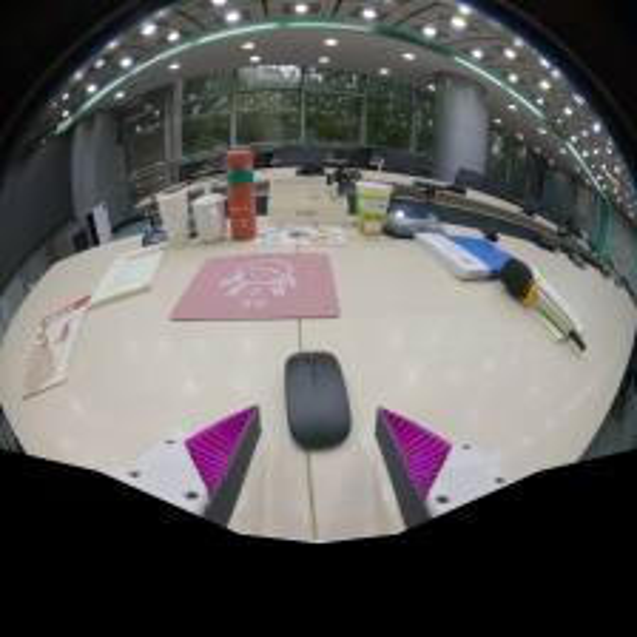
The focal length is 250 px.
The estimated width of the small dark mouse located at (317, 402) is 5.4 cm.
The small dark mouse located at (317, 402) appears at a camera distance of 21.4 cm.
